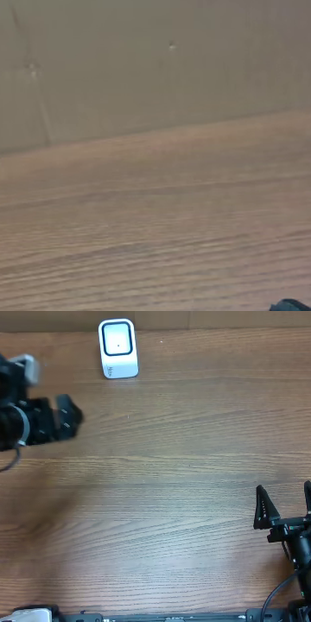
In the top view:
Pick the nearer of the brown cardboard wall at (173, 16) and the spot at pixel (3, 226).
the spot at pixel (3, 226)
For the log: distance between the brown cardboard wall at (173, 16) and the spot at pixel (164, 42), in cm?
3.3 cm
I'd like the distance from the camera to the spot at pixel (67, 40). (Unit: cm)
57.3 cm
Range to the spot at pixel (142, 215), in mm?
448 mm
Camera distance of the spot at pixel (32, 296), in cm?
35.7 cm
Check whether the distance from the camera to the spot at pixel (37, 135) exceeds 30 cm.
yep
